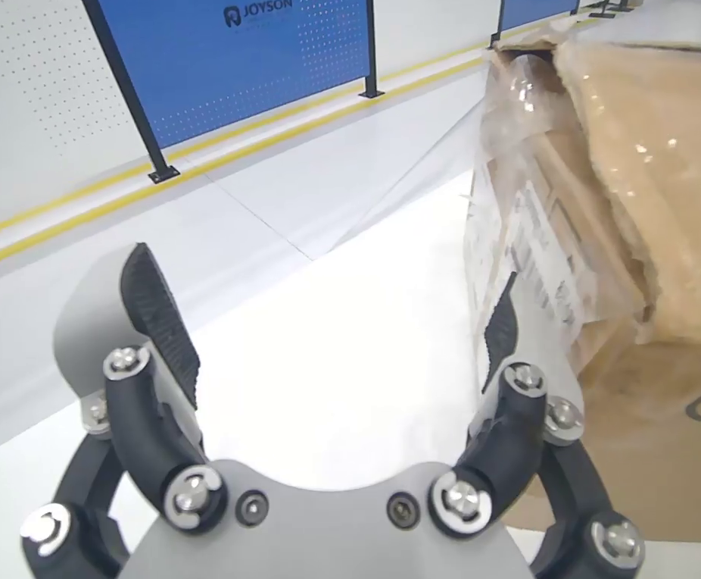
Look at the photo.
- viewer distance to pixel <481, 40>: 8 ft.
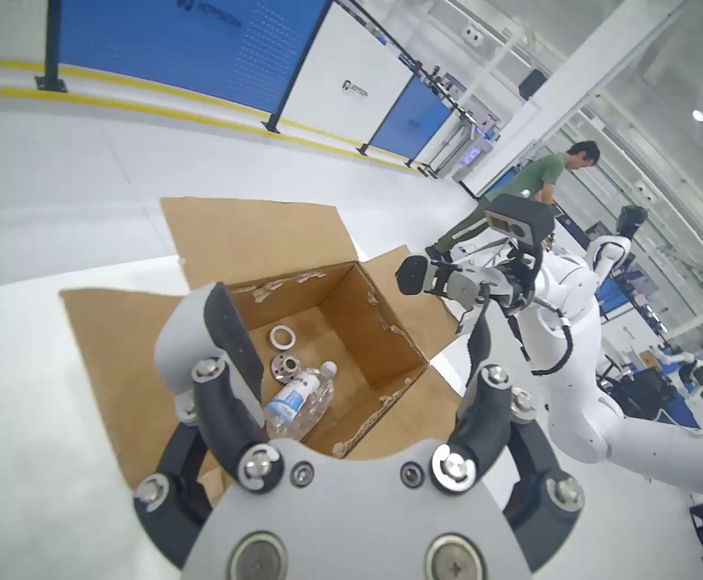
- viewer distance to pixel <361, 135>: 10 ft.
